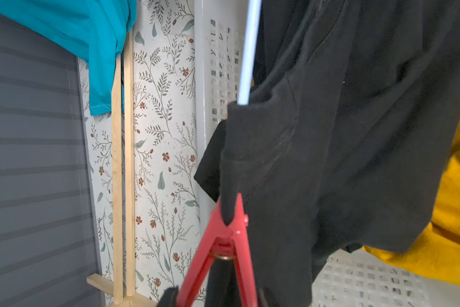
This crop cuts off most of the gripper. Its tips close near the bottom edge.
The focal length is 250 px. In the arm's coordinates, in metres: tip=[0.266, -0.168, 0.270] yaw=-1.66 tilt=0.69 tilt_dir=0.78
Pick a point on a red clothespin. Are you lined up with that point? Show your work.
Red clothespin: pixel (224, 245)
Where the gripper would land if lowered vertically: (258, 258)
Gap right in the picture: about 0.002 m
Gap up in the picture: about 0.019 m
Picture right, in the arm's axes = (cos(yaw), sin(yaw)) = (cos(-1.66), sin(-1.66)) = (-0.089, -0.996)
Picture up, in the arm's axes = (-sin(yaw), cos(yaw)) = (0.996, -0.089)
Move = gap right * picture right + gap up * picture up = 0.002 * (-0.089, -0.996) + 0.019 * (0.996, -0.089) = (0.019, -0.004) m
New position = tip + move = (0.266, -0.168) + (0.019, -0.004) = (0.285, -0.172) m
Length of the move = sqrt(0.019^2 + (-0.004)^2) = 0.019 m
Lined up (within 0.02 m)? 0.019 < 0.02, so yes
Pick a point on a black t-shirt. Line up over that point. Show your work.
Black t-shirt: pixel (358, 113)
Where the gripper would land if lowered vertically: (258, 258)
Gap right in the picture: about 0.041 m
Gap up in the picture: about 0.078 m
Picture right, in the arm's axes = (cos(yaw), sin(yaw)) = (cos(-1.66), sin(-1.66)) = (-0.089, -0.996)
Picture up, in the arm's axes = (-sin(yaw), cos(yaw)) = (0.996, -0.089)
Move = gap right * picture right + gap up * picture up = 0.041 * (-0.089, -0.996) + 0.078 * (0.996, -0.089) = (0.074, -0.048) m
New position = tip + move = (0.266, -0.168) + (0.074, -0.048) = (0.340, -0.216) m
Length of the move = sqrt(0.074^2 + (-0.048)^2) = 0.088 m
Lined up before moving (within 0.02 m)? 0.088 >= 0.02, so no
